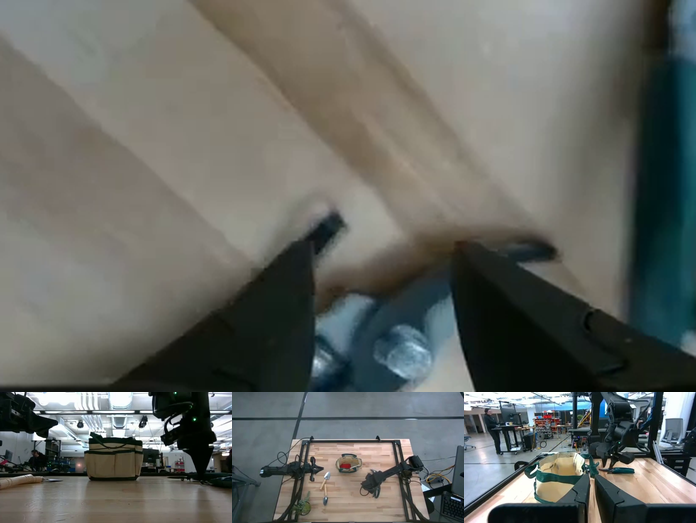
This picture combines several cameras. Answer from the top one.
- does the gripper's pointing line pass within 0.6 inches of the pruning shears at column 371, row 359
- no
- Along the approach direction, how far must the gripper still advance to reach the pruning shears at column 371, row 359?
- 2.1 centimeters.
